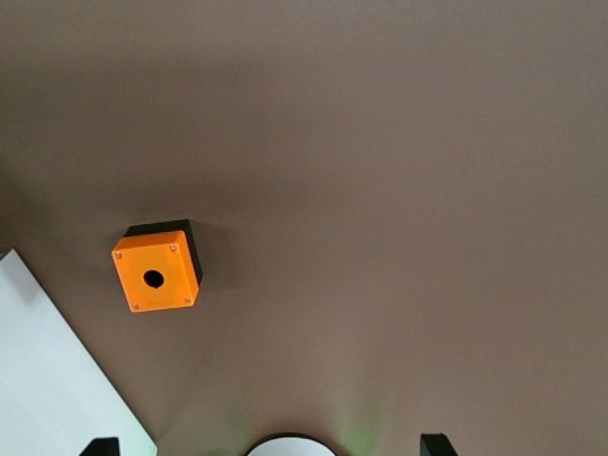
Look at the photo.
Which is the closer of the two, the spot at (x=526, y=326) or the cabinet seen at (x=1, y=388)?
the cabinet seen at (x=1, y=388)

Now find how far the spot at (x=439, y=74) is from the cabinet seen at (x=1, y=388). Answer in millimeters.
534 millimeters

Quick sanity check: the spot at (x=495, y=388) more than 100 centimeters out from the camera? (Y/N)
N

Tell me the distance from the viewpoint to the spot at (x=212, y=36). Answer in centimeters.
49.9 centimeters

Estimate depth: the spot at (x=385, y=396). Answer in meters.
0.689 meters

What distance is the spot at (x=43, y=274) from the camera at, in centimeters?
60.5 centimeters

